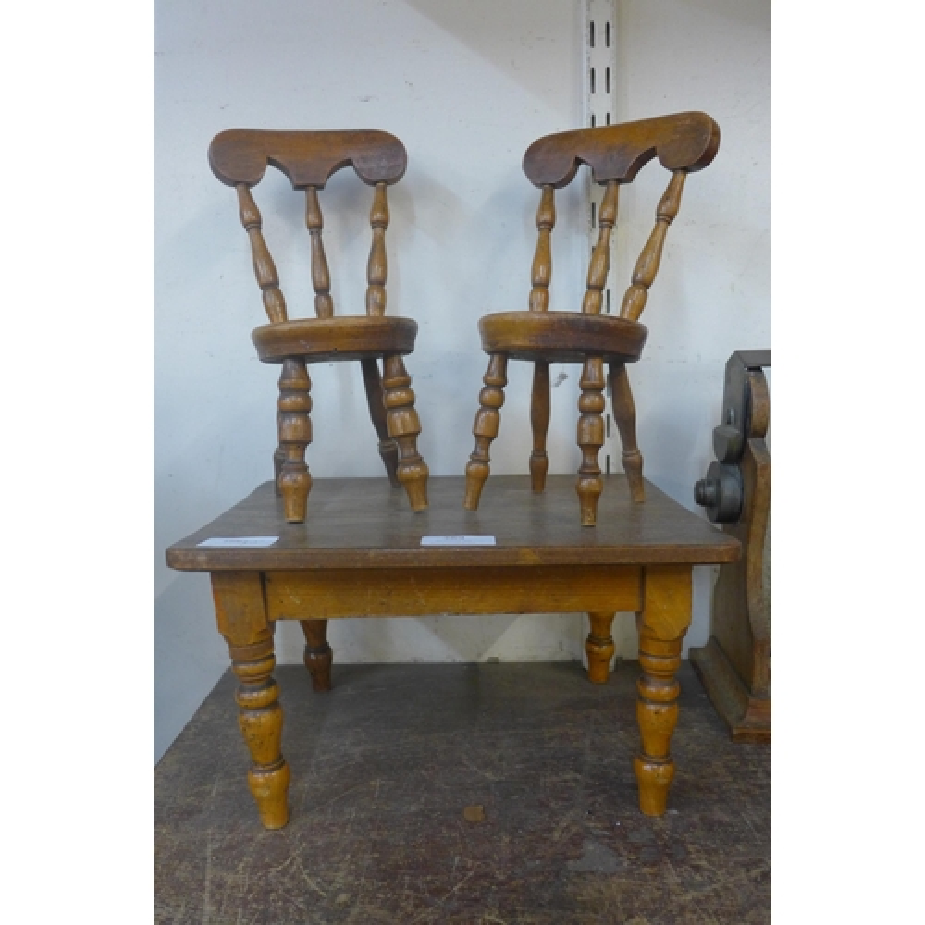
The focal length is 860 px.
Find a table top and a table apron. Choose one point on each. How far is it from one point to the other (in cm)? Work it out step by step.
Table top: at (450, 531), depth ≈ 55.1 cm
Table apron: at (452, 592), depth ≈ 53.6 cm
Gap in the image plane ≈ 3.7 cm
Depth gap = 55.1 - 53.6 = 1.5 cm
Distance = √(gap in the image plane² + depth gap²) = √(3.7² + 1.5²) = 4.0 cm
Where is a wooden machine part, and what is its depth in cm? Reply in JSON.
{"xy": [753, 572], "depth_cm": 64.8}
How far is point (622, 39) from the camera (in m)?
0.739
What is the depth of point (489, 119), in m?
0.745
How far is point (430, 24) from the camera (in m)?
0.739
